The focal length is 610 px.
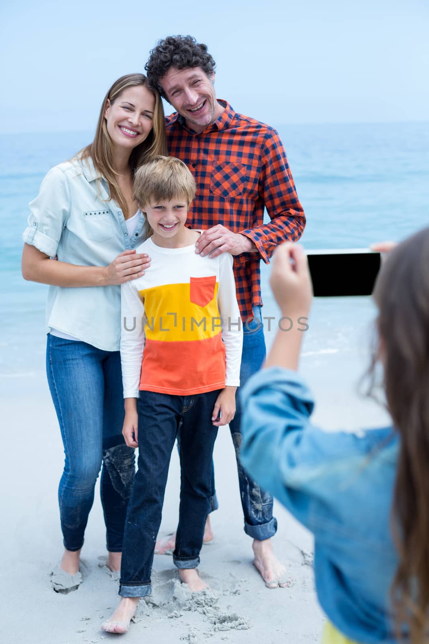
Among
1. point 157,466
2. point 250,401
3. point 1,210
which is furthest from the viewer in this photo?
point 1,210

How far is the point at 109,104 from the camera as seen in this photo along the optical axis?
195 centimetres

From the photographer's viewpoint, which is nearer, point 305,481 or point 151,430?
point 305,481

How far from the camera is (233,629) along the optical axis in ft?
5.95

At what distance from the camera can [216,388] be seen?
1.87 m

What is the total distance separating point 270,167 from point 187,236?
42 centimetres

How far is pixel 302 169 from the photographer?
12617 millimetres

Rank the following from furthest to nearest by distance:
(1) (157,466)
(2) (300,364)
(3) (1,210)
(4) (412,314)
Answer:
(3) (1,210), (2) (300,364), (1) (157,466), (4) (412,314)

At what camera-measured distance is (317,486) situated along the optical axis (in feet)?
2.33

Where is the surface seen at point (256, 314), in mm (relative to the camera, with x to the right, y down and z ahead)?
(150, -28, 2154)

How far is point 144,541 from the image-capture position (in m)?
1.79

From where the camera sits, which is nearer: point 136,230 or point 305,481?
point 305,481

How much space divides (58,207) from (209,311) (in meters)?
0.56

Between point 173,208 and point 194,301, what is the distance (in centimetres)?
29

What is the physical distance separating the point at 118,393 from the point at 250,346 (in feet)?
1.57

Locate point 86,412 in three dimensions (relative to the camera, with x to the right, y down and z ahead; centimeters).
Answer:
(-40, 28, 190)

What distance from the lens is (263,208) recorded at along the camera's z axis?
224cm

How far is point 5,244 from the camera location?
9.63 m

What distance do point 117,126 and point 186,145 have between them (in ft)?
0.93

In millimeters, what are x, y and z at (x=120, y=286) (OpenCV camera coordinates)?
(-306, -114, 1964)

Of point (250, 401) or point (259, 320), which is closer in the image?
point (250, 401)

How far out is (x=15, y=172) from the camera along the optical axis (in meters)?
11.7

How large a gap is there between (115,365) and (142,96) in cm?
87
